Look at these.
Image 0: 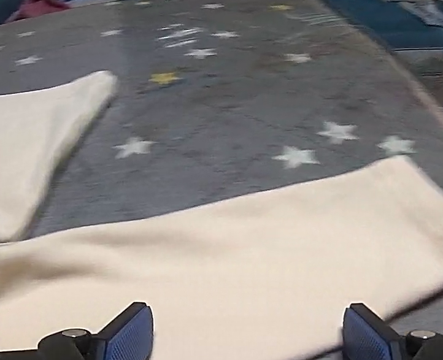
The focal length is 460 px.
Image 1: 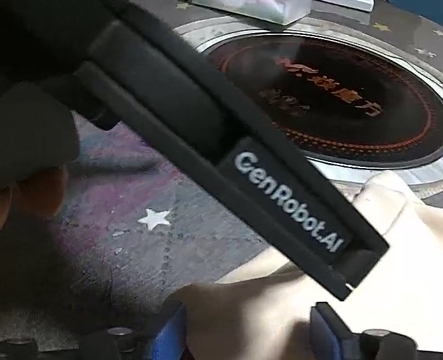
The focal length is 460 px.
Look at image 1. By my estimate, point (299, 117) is 343mm from the camera.
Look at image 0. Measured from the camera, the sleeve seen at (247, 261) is 186mm away.
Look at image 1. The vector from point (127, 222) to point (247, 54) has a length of 246mm.
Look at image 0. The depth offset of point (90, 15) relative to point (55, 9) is -937mm.
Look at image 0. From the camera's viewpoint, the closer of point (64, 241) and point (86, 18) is point (64, 241).
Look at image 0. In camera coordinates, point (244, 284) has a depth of 177mm.
